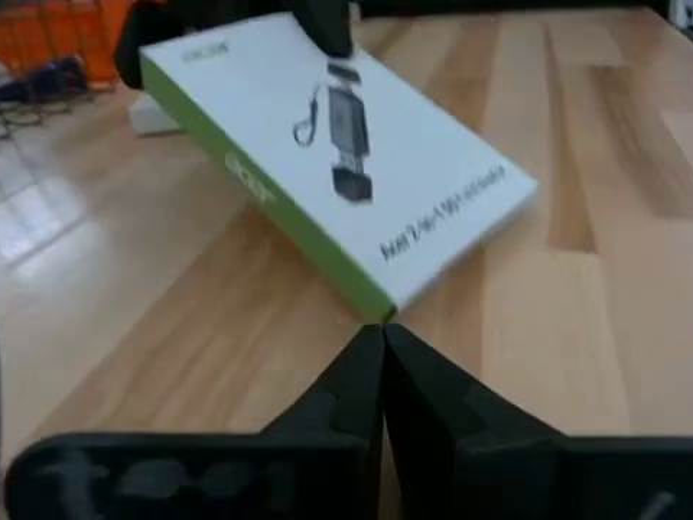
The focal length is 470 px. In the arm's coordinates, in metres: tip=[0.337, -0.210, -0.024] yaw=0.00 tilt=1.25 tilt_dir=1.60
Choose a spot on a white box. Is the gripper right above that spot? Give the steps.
White box: pixel (377, 181)
Going straight down, the gripper lands at: (390, 393)
Gap right in the image ≈ 0.001 m
Gap up in the image ≈ 0.059 m
Image right, in the arm's axes = (cos(yaw), sin(yaw)) = (cos(0.00), sin(0.00)) = (1.000, 0.000)
Image up, in the arm's axes = (-sin(yaw), cos(yaw)) = (0.000, 1.000)
Move = gap right · image right + gap up · image up = 0.001 · (1.000, 0.000) + 0.059 · (0.000, 1.000) = (0.001, 0.059) m
Goal = tip + move = (0.337, -0.210) + (0.001, 0.059) = (0.338, -0.151) m
Length of the move = √(0.001² + 0.059²) = 0.059 m
Lined up (within 0.02 m)? 0.059 ≥ 0.02, so no
